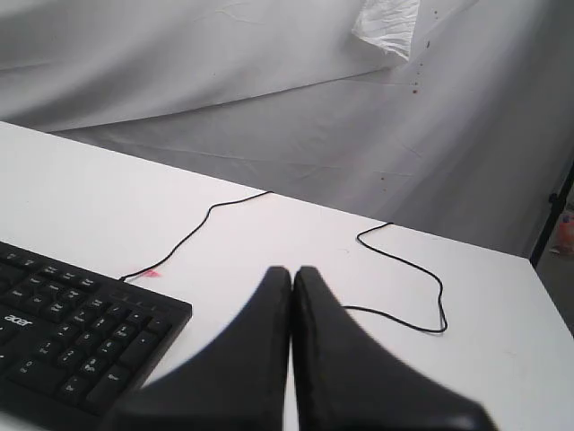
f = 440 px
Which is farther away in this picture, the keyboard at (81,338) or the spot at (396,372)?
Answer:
The keyboard at (81,338)
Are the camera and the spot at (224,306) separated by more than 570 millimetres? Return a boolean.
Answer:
False
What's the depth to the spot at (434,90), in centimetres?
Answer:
103.0 centimetres
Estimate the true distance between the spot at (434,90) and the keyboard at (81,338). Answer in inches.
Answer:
36.3 inches
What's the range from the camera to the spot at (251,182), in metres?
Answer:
1.218 metres
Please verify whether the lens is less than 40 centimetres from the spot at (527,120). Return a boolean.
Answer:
False
